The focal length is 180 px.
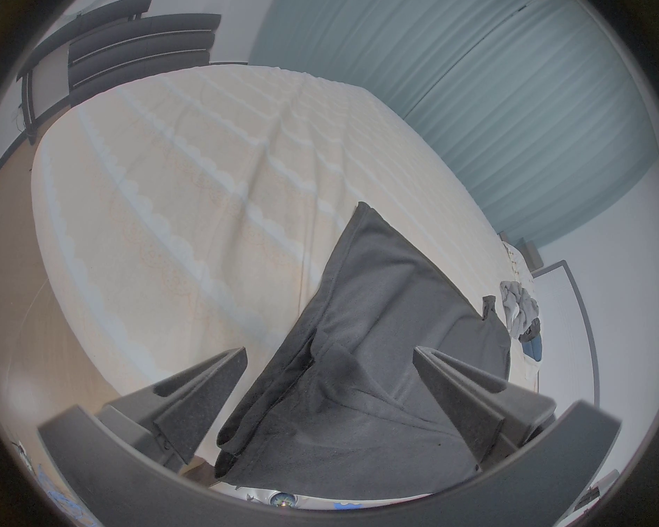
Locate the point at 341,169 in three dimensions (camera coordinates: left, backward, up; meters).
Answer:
(-0.019, -0.257, 0.143)

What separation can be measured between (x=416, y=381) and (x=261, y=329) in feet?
0.580

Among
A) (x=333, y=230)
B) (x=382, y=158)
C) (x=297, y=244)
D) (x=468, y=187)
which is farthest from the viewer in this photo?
(x=468, y=187)

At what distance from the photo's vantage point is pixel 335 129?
1.042ft

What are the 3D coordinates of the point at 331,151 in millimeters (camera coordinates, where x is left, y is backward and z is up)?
(-3, -271, 186)

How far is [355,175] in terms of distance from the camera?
27.6 cm

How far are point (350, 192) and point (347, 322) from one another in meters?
0.180

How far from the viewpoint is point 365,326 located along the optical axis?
0.548ft

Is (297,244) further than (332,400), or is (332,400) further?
(297,244)

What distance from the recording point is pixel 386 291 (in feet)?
0.652

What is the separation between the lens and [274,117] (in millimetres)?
239

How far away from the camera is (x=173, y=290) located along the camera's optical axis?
4.13 inches

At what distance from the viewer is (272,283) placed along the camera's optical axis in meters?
0.147

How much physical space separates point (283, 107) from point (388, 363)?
1.401ft

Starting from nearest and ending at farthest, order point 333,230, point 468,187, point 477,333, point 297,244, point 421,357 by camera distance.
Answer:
1. point 421,357
2. point 297,244
3. point 333,230
4. point 477,333
5. point 468,187

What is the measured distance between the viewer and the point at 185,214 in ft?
0.416

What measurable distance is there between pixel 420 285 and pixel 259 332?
0.694 ft

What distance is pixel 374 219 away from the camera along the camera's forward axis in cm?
23.9

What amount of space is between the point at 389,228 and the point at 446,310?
0.157 m

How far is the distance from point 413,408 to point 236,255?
23.9cm

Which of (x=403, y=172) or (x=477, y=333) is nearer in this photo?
(x=477, y=333)

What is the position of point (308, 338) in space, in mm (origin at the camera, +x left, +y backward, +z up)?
(17, -138, -60)

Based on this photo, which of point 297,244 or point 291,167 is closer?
point 297,244
